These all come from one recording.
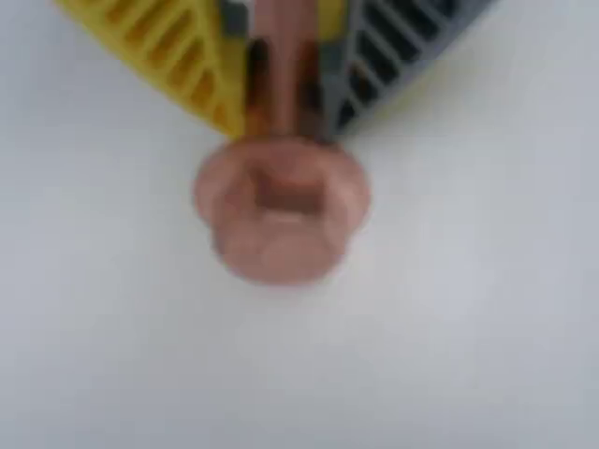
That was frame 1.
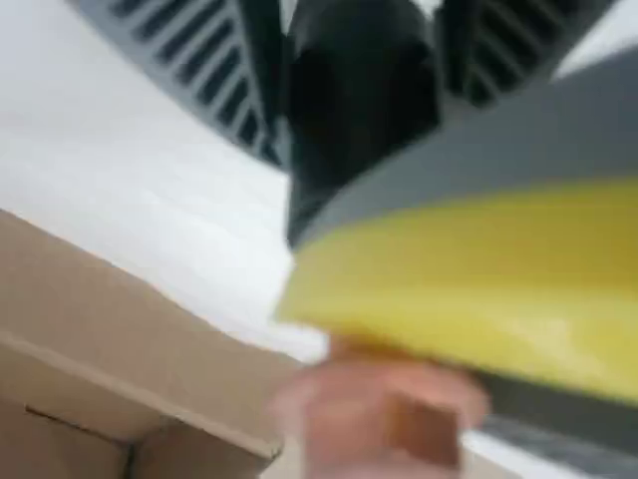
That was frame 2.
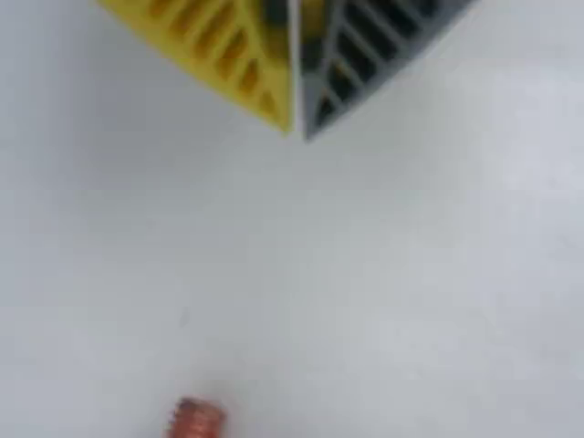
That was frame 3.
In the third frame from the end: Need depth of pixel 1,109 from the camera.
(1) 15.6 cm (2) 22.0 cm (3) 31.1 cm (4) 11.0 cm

4

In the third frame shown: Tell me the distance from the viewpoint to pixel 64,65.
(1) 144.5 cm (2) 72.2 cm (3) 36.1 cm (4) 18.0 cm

4

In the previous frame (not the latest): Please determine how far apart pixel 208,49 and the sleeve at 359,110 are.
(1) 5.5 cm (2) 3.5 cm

2

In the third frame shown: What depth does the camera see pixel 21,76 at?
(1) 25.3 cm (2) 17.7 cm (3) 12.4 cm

2

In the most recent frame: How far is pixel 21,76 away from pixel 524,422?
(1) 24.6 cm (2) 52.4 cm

1

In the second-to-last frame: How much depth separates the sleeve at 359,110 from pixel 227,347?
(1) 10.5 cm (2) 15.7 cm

2

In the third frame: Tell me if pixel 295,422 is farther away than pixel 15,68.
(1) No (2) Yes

1

